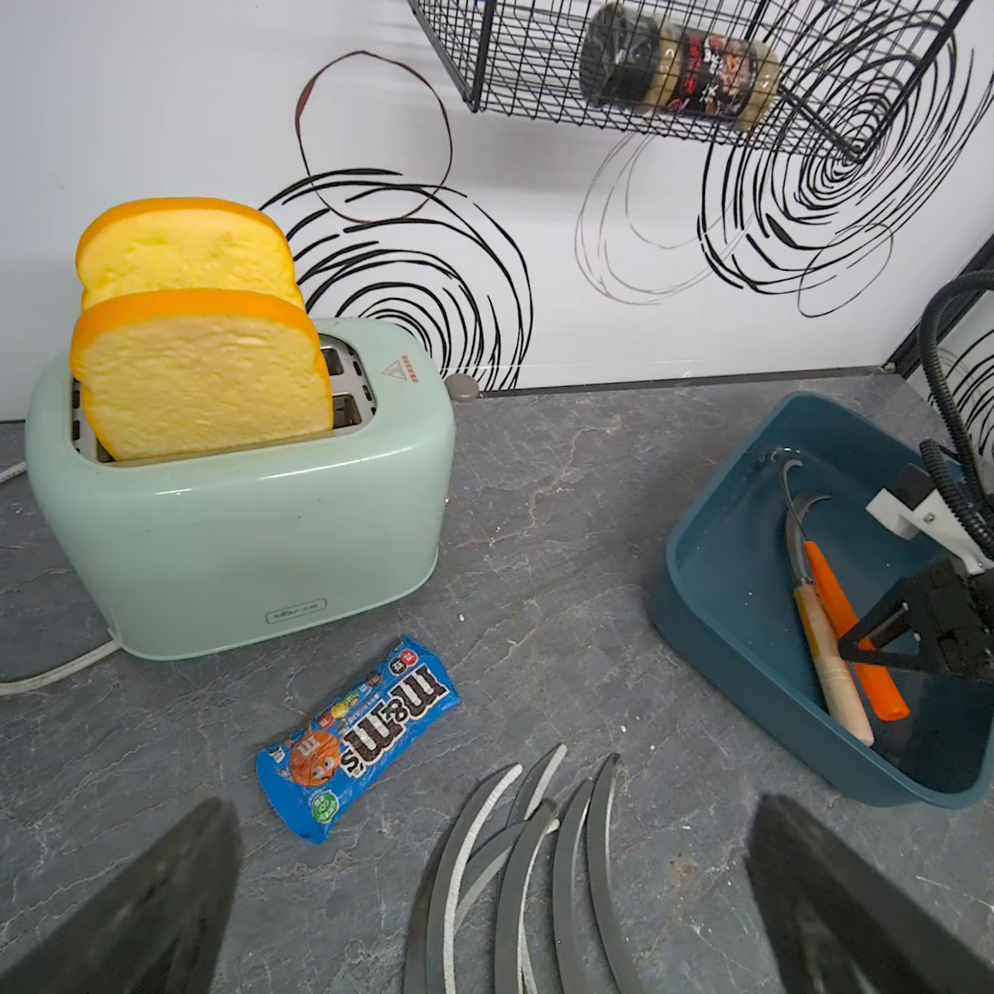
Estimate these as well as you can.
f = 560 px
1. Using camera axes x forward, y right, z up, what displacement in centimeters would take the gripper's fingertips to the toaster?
(20.4, -14.4, 2.6)
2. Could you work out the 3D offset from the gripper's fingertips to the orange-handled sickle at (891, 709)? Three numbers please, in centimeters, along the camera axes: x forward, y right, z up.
(31.6, 29.6, -9.4)
